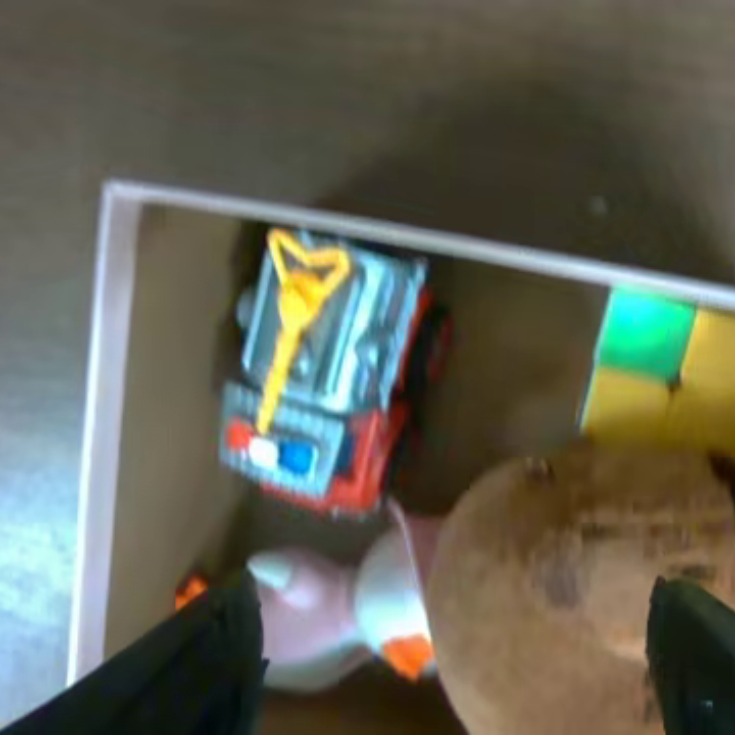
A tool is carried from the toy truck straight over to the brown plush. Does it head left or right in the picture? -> right
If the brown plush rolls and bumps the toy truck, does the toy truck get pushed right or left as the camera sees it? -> left
